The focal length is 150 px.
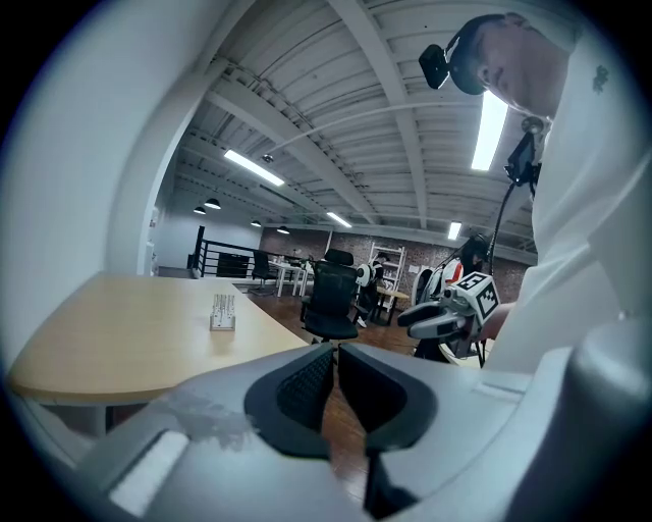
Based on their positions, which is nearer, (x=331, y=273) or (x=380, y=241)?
(x=331, y=273)

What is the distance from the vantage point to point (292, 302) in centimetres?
345.5

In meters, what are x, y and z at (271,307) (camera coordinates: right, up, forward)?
(-1.151, -0.842, 2.850)

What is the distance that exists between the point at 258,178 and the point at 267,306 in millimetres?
3261

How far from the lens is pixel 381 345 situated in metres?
2.346

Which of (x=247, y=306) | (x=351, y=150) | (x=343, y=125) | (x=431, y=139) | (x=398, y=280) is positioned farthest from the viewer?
(x=398, y=280)

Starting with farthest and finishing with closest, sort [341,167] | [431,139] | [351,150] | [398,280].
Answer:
[398,280]
[341,167]
[351,150]
[431,139]

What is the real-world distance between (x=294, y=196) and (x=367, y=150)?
2.666 m

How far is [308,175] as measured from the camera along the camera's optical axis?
3383mm

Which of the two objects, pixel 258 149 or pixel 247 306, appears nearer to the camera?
pixel 247 306

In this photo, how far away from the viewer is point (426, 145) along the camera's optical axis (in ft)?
5.535

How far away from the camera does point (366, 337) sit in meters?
2.512

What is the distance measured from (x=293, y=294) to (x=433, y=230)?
15.178 ft

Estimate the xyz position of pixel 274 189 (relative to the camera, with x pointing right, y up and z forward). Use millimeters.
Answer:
(-1568, 2120, 3944)

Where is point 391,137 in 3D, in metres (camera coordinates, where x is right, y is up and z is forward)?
(0.910, 1.895, 1.819)

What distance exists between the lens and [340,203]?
4.545m

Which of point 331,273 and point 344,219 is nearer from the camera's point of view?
point 331,273

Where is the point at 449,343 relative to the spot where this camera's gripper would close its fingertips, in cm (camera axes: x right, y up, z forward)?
(23.2, -10.5, 13.5)

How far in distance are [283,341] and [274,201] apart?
4.765m

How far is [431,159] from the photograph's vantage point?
6.274ft

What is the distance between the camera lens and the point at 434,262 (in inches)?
163.34

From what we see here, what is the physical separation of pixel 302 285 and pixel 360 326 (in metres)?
1.933

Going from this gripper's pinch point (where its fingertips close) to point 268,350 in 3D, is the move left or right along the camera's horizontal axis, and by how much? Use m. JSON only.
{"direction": "left", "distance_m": 0.235}

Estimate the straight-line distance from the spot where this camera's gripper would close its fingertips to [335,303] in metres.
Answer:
1.644

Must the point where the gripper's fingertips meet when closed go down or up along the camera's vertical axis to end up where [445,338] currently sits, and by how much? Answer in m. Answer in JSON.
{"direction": "down", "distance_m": 0.094}

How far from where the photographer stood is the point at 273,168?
3223mm

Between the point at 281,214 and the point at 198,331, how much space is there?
15.619 ft
